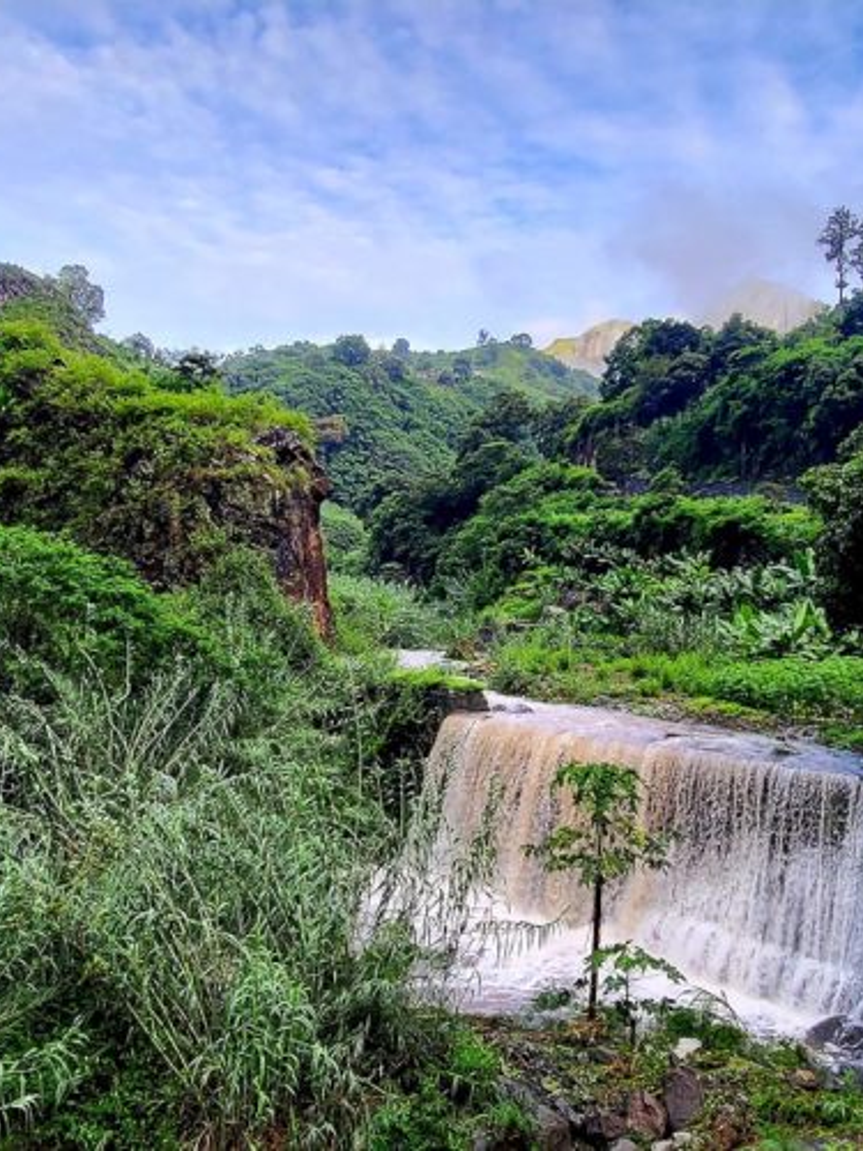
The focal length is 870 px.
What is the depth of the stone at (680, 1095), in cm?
486.3
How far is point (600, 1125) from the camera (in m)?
4.504
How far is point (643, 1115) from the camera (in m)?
4.637
